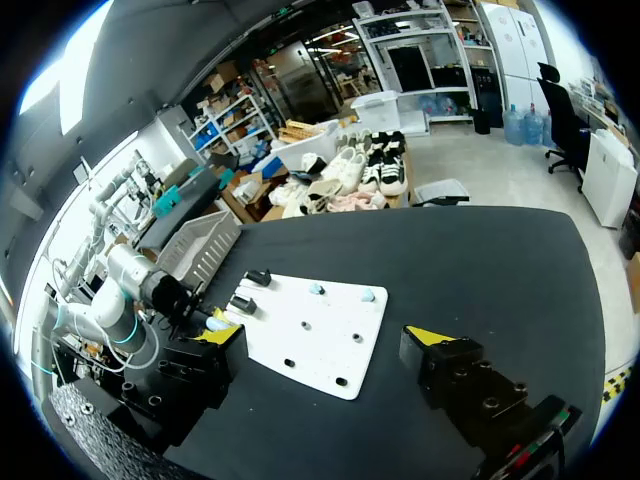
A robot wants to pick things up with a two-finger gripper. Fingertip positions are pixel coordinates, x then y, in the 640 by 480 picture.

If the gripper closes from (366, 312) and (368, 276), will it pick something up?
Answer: No

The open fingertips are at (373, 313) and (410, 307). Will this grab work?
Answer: No

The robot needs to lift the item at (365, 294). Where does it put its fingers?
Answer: [[356, 297], [381, 290]]

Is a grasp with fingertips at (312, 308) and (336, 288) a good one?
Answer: No

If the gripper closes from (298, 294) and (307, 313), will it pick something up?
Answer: No

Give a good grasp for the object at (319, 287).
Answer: [[307, 301], [330, 282]]

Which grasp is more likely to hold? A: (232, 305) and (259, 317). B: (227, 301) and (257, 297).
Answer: A

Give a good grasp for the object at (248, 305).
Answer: [[241, 322], [254, 293]]

